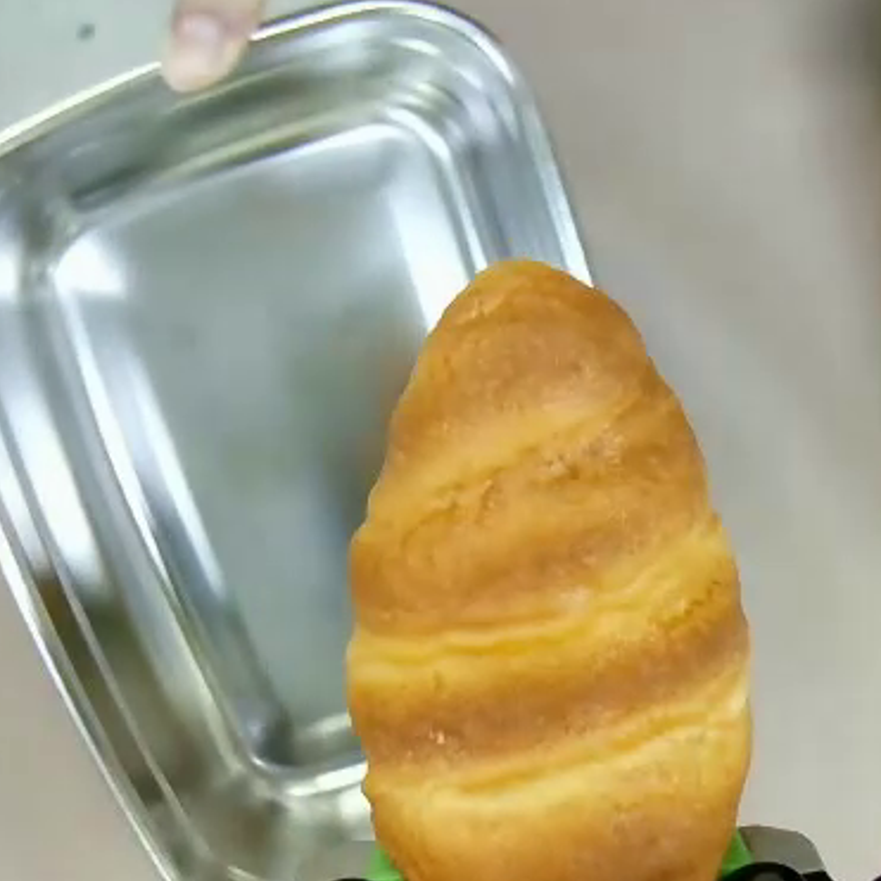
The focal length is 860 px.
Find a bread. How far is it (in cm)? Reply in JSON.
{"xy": [549, 651], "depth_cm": 10.1}
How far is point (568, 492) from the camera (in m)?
0.10
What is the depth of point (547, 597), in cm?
10.0
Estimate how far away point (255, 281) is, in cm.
19.7
